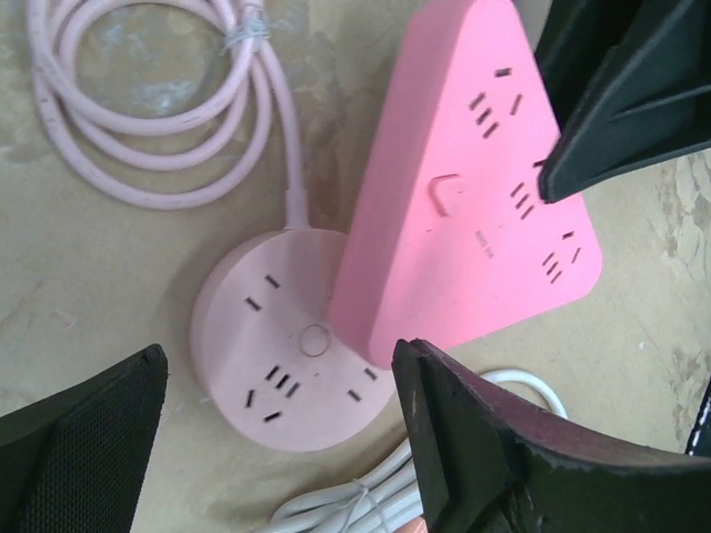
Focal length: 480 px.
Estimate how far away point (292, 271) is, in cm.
20.3
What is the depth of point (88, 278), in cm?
20.1
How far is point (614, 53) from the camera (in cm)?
17.8
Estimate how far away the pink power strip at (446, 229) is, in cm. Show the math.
Physical size ≈ 10.9 cm
Edges: (393, 75), (482, 334)
Apparent size = √((482 - 393)² + (334 - 75)²) = 274 px
Distance = focal length × physical size / apparent size = 480 × 10.9 / 274 = 19.1 cm
